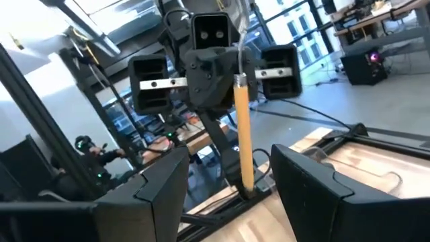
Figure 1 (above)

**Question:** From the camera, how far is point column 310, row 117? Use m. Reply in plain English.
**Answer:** Point column 310, row 117 lies at roughly 3.266 meters from the camera.

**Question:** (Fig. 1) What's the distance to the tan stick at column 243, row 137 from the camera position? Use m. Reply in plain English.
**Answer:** As far as I can tell, the tan stick at column 243, row 137 is 0.180 meters from the camera.

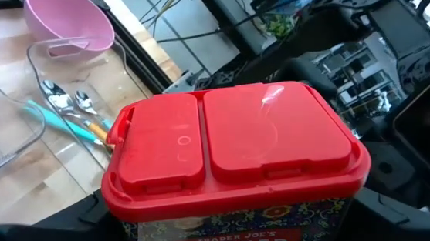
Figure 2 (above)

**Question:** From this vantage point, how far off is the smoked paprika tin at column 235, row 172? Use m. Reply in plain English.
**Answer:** The z-distance from the camera to the smoked paprika tin at column 235, row 172 is 0.057 meters.

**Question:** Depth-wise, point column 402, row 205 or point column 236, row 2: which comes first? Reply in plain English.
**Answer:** From the camera's viewpoint, the closer of point column 402, row 205 and point column 236, row 2 is point column 402, row 205.

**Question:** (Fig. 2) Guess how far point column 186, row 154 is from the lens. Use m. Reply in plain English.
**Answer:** The depth of point column 186, row 154 is 0.062 meters.

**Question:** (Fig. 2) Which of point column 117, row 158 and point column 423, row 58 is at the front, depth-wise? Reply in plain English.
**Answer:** Between point column 117, row 158 and point column 423, row 58, the lens is nearest to point column 117, row 158.

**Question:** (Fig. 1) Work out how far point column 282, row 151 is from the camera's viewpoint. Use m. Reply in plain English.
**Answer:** Seen from the camera, point column 282, row 151 lies at a depth of 0.104 meters.

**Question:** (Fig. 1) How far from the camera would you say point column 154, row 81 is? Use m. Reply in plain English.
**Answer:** Point column 154, row 81 lies at roughly 0.224 meters from the camera.

